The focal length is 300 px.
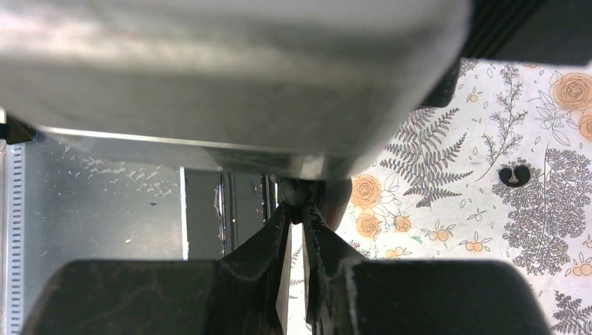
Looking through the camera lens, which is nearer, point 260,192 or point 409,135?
point 409,135

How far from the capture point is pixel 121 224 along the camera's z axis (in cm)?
46.6

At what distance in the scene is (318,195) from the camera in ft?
0.47

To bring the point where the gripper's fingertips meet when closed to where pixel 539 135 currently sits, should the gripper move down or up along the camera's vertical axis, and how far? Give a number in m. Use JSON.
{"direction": "up", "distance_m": 0.056}

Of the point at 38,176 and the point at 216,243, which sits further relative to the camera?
the point at 38,176

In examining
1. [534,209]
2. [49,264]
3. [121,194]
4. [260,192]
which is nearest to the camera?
[534,209]

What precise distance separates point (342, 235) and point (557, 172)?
0.770 feet

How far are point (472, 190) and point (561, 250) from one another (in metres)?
0.10

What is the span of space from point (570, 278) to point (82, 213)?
659 mm

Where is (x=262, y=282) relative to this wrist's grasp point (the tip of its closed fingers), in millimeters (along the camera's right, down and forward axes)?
(-6, 2, -95)

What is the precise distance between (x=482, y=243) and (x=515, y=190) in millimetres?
66

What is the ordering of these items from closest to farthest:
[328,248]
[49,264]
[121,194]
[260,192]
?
[328,248], [260,192], [121,194], [49,264]

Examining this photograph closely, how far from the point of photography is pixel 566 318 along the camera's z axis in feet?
0.98

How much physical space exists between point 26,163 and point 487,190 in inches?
28.77

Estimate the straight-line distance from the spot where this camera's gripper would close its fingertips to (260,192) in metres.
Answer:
0.26

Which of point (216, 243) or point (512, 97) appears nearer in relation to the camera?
point (512, 97)

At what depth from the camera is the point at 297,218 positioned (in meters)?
0.14

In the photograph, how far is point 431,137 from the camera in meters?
0.34

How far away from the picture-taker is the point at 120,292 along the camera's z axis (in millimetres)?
31

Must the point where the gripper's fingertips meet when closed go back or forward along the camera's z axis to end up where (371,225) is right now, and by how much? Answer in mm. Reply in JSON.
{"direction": "forward", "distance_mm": 210}

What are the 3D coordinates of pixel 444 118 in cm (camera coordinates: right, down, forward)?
(16.6, -6.0, 34.2)

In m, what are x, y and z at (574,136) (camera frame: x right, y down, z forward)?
(0.281, -0.035, 0.305)

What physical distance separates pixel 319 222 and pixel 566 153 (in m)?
0.33

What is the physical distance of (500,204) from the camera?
321mm

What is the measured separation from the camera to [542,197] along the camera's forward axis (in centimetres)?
31.0

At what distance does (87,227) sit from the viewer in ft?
1.60

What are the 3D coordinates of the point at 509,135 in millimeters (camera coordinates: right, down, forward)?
(227, -38, 322)
